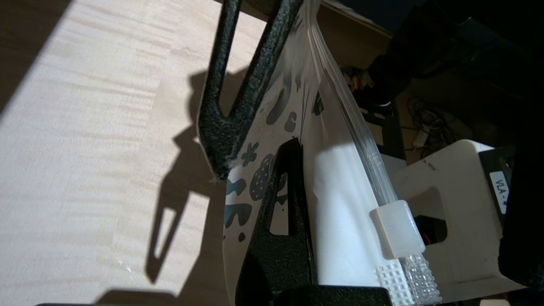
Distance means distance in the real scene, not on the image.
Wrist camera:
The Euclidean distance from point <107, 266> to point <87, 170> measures 65 mm.
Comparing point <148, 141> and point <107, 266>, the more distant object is point <148, 141>.
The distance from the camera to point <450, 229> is 294 mm.
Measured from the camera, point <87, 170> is 192 mm away.
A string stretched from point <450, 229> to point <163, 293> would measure 280 mm.
